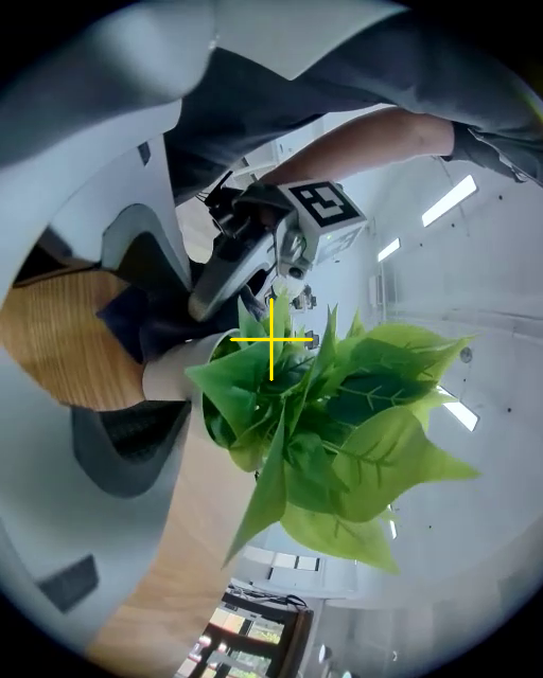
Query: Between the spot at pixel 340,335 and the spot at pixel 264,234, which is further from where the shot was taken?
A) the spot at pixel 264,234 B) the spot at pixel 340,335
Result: B
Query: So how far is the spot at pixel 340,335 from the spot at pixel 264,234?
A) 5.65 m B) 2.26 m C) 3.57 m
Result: A
